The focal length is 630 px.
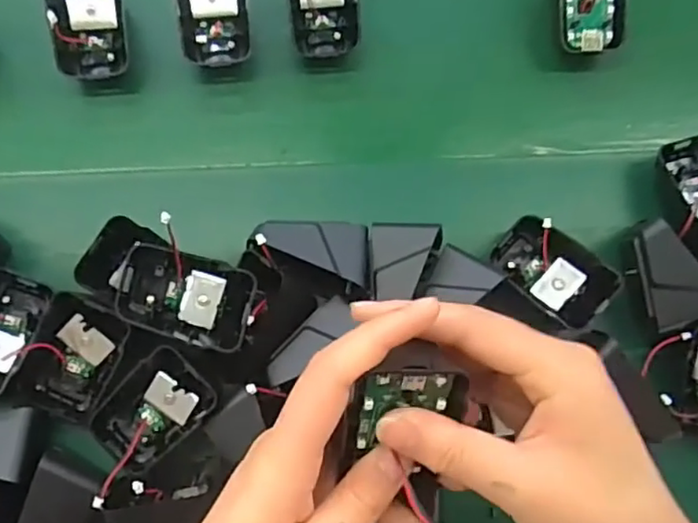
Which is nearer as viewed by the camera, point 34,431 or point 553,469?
point 553,469

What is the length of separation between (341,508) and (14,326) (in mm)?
230

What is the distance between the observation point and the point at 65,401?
1.137ft

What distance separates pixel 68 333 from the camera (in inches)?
13.71

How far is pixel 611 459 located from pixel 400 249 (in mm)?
162

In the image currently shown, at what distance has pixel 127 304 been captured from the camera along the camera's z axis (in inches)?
13.09

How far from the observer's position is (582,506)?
22.1cm

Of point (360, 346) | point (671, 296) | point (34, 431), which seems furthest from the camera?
point (671, 296)

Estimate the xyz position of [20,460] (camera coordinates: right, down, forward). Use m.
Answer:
(-0.169, 0.103, 0.314)

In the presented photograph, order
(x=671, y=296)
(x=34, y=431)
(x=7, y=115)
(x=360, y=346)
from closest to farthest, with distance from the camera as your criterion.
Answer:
1. (x=360, y=346)
2. (x=34, y=431)
3. (x=671, y=296)
4. (x=7, y=115)

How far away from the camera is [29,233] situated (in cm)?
38.6

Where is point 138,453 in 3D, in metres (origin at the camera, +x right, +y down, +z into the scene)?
(-0.118, 0.108, 0.343)

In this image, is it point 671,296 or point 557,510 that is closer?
point 557,510

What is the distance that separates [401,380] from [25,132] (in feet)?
1.057

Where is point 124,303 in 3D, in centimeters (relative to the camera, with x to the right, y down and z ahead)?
(-11.9, 2.3, 33.1)

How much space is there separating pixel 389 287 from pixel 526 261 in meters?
0.095

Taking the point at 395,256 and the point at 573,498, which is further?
the point at 395,256

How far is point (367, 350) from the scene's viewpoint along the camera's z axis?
8.49 inches

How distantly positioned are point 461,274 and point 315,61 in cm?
17.3

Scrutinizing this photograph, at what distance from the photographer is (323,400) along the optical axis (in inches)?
8.42

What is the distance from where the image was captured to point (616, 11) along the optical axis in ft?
1.361

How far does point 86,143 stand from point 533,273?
0.294 metres

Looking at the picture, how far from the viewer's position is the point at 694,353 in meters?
0.368
